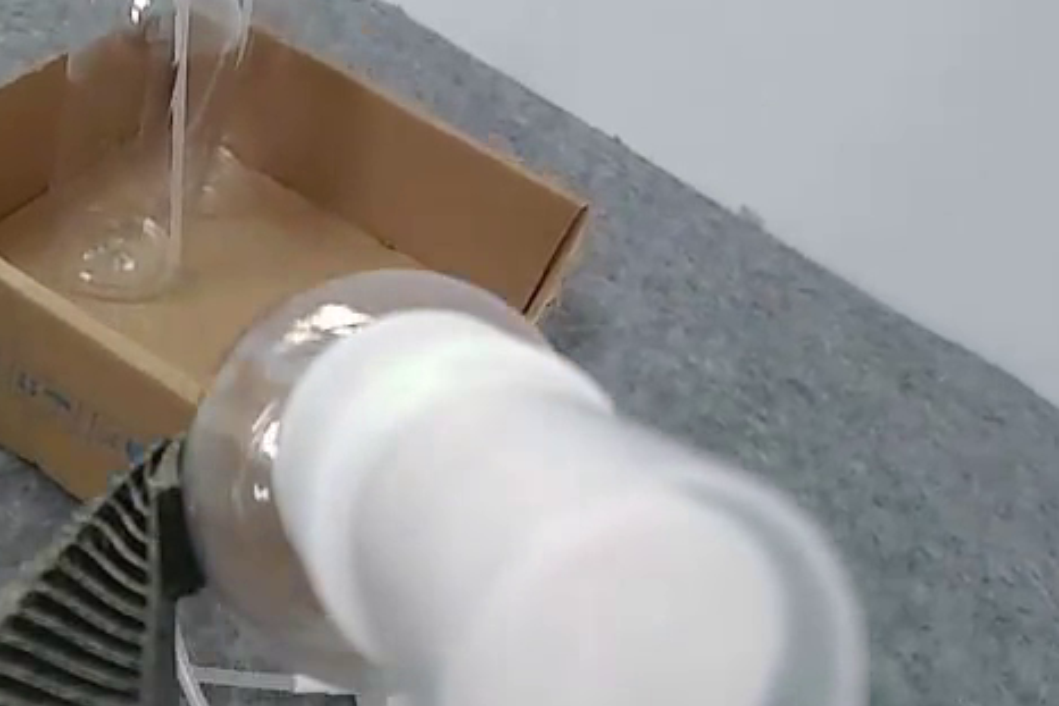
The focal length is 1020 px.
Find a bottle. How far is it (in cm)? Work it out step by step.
Location: (157, 30)
Endpoints: (79, 6), (239, 42)
Apparent size = √((239 − 79)² + (42 − 6)²) = 164 px
Real size ≈ 4.1 cm
Distance from the camera = focal length × real size ÷ apparent size = 1020 × 4.1 ÷ 164 = 25.5 cm
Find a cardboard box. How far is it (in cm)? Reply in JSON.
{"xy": [344, 182], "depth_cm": 36.4}
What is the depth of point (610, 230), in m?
0.43
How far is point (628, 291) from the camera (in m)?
0.40
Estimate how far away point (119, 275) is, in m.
0.32
